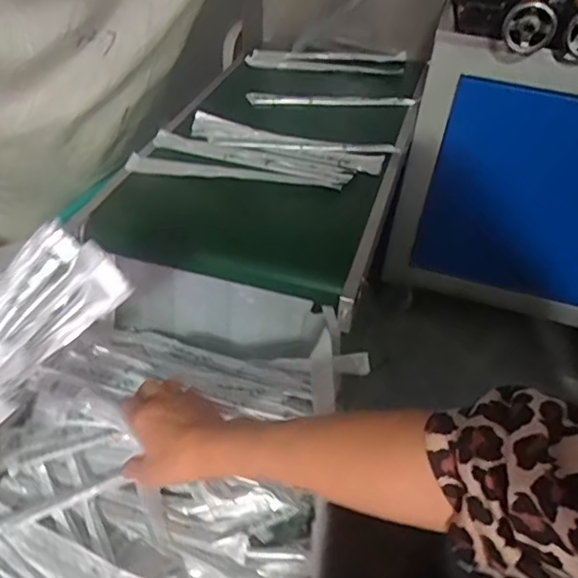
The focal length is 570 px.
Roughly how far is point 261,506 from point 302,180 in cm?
39.6

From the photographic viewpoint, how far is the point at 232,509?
0.612 m

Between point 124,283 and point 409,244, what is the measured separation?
2.662 ft

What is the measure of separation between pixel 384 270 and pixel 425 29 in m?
0.451

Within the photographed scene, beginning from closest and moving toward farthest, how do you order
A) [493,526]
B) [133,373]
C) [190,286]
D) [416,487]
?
[493,526], [416,487], [133,373], [190,286]

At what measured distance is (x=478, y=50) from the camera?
839 mm

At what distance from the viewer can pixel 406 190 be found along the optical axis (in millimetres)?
1054

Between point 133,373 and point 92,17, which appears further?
point 92,17

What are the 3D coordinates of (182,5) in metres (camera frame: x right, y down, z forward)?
(-0.153, -0.406, 0.823)

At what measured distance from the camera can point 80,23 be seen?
0.787 metres

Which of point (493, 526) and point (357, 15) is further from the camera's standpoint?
point (357, 15)

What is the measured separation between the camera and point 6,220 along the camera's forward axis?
40.80 inches

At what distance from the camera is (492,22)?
80.9cm

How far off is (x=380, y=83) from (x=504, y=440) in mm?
809

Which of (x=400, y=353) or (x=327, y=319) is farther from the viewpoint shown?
(x=400, y=353)

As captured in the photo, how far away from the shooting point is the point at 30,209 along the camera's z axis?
101.3 cm

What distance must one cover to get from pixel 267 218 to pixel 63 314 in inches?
14.92

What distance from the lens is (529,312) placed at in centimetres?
110.6

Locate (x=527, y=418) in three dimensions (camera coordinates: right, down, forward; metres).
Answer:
(0.132, 0.071, 0.318)

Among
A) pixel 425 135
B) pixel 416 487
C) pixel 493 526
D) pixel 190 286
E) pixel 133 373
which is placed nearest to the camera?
pixel 493 526

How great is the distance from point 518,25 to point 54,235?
27.01 inches

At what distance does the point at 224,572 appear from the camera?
558mm

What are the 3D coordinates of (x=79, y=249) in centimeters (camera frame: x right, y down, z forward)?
(-13.7, -2.6, 37.6)
